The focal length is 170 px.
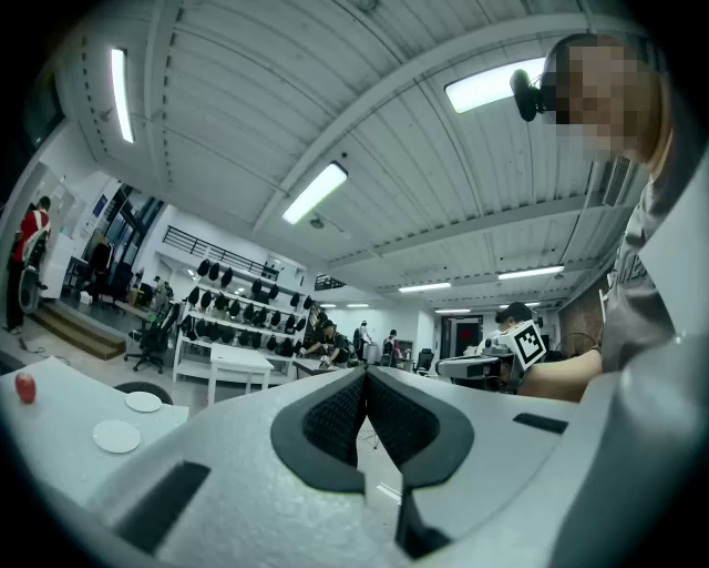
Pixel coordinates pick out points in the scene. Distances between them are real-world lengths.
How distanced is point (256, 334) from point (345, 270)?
2.770 m

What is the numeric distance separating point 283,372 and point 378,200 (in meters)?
3.548

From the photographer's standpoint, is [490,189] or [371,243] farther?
[371,243]

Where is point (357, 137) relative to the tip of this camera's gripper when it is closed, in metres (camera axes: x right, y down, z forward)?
(-0.048, -1.468, 1.193)

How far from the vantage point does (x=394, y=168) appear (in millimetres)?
1594

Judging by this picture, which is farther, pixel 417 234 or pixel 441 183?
pixel 417 234

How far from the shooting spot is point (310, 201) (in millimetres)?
1749

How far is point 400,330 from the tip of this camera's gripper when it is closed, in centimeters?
545.5

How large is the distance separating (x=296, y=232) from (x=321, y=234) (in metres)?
0.539

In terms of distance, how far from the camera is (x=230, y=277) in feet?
7.303

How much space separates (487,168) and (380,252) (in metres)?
2.163

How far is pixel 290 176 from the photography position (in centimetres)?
160.2

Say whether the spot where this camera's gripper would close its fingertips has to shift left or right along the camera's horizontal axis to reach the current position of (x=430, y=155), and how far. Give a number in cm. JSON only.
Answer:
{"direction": "right", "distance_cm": 67.9}

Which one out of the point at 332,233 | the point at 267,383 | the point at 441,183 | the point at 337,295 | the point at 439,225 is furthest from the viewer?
the point at 337,295

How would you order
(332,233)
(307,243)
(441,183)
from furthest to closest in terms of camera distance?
(307,243) → (332,233) → (441,183)

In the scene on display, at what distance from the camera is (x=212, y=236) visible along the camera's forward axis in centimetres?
609.9

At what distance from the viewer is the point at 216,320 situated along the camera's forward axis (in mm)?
2016

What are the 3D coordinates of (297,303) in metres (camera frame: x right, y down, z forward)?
(-1.199, 0.353, 3.024)

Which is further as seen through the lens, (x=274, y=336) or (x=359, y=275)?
(x=359, y=275)

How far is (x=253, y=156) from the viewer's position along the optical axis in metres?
1.521

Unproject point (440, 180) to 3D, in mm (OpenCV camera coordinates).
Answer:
(888, -1177, 1612)

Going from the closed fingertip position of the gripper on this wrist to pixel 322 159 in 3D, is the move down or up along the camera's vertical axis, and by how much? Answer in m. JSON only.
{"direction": "up", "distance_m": 1.437}

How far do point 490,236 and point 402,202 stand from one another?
1.592 metres

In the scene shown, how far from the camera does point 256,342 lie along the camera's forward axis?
2.399 m

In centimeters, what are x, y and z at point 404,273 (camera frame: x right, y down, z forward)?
(112.0, -28.9, 423.4)

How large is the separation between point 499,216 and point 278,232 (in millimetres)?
3821

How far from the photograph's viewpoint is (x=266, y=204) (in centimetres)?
238.3
